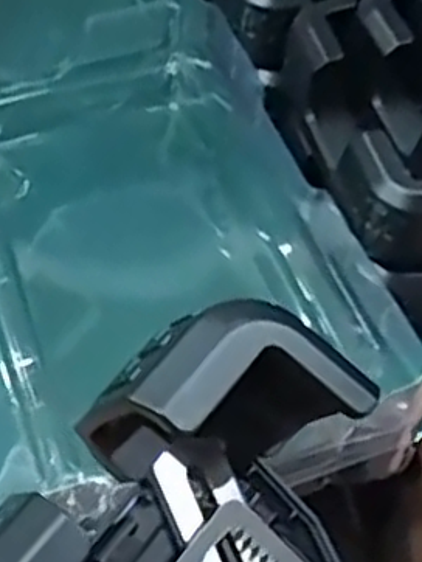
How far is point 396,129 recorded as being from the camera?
0.33 m

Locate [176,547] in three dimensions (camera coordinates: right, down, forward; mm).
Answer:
(-6, 47, 164)

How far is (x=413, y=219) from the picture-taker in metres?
0.29

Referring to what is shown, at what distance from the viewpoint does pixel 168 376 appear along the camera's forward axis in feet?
0.46

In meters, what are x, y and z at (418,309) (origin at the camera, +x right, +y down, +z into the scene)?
(0.069, 0.010, 0.318)

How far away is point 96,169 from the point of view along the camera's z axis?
1.285 ft

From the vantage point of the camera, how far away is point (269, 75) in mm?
364

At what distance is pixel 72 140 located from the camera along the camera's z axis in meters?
0.38

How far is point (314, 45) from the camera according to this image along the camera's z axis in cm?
32.1

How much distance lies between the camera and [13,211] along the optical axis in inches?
15.03

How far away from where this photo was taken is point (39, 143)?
1.245ft

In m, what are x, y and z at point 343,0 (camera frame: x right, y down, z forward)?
(0.045, -0.095, 0.329)
